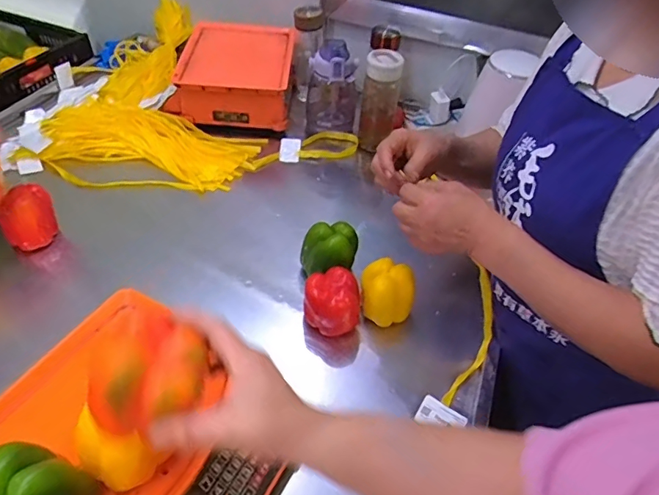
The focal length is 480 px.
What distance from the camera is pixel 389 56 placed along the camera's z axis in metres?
1.009

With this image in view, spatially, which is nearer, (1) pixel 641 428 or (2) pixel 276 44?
(1) pixel 641 428

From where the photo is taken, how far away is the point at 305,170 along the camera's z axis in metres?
1.323

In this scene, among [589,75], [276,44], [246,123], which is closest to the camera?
[589,75]

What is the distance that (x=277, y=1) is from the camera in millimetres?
1321

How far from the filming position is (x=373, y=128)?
3.673ft

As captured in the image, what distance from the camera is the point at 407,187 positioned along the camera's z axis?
599mm

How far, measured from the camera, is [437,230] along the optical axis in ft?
1.866

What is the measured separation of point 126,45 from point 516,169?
1.168 m

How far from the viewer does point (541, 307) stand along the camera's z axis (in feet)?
1.749

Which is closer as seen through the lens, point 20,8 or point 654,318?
point 654,318

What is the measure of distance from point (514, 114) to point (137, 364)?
0.684 m

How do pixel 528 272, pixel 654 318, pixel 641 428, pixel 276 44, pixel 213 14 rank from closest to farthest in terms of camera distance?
pixel 641 428 < pixel 654 318 < pixel 528 272 < pixel 276 44 < pixel 213 14

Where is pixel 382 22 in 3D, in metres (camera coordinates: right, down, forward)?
(0.132, -0.559, 1.201)

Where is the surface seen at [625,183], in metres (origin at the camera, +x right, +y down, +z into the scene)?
(0.297, -0.064, 0.485)

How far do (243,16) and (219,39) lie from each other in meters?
0.152

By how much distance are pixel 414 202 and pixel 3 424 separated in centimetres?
51.0

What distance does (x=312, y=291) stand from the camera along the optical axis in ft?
2.326

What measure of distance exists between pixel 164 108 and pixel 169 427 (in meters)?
0.947

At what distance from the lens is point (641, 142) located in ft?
1.567

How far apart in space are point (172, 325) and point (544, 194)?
0.444 metres

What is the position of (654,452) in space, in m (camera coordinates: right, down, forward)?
(0.207, 0.130, 0.308)

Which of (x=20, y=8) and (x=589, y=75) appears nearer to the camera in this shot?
(x=589, y=75)
